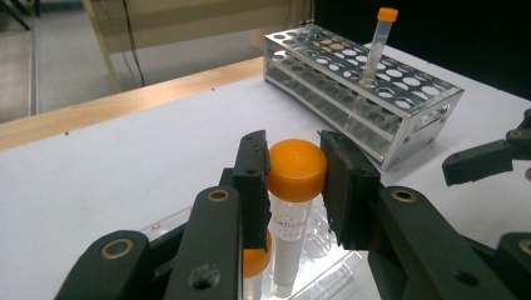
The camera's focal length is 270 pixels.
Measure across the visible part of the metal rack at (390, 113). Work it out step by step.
Physical size ≈ 25.3 cm
Edge pixels: (264, 61), (436, 135)
Size in the image = √((436 − 264)² + (135 − 61)²) = 187 px
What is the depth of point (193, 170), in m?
0.287
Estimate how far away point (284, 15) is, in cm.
167.3
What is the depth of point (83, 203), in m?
0.252
